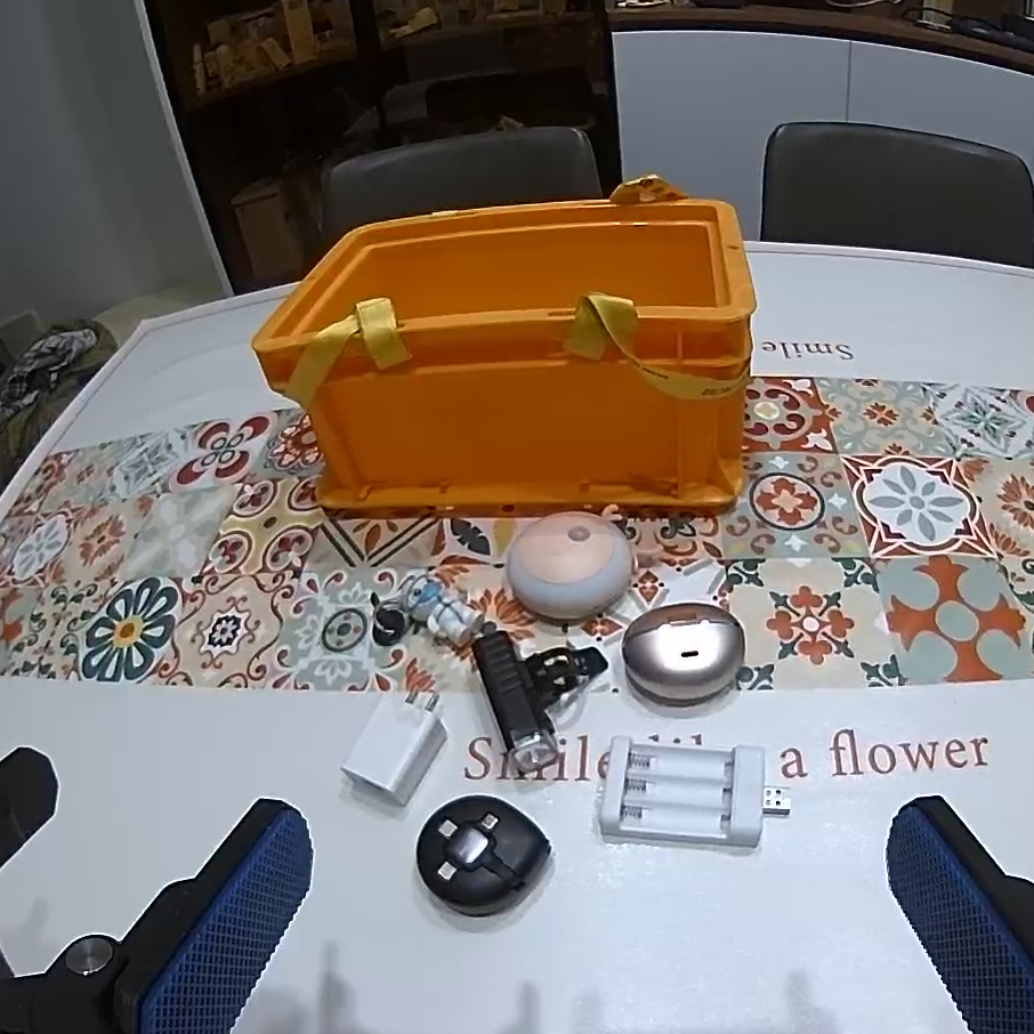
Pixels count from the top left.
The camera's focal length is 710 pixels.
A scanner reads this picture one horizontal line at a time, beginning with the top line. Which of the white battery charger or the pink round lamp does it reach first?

the pink round lamp

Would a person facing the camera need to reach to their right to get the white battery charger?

no

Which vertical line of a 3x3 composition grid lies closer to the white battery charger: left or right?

right

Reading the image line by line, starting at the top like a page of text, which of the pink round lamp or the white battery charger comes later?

the white battery charger

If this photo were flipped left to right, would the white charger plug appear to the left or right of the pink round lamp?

right

